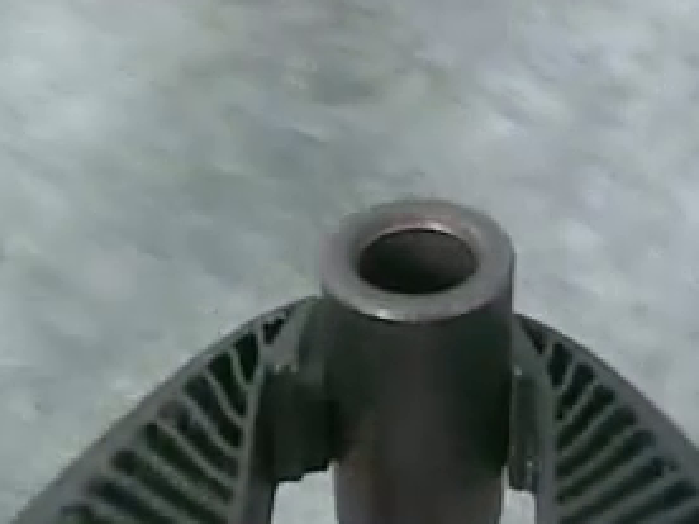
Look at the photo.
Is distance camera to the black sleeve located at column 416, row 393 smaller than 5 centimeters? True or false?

False.

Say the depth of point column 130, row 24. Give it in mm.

About 339 millimeters.

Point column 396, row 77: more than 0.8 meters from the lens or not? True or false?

False.

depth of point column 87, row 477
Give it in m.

About 0.103 meters.

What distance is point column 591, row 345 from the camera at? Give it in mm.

About 275 millimeters.

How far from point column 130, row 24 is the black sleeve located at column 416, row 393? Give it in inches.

About 9.7 inches.

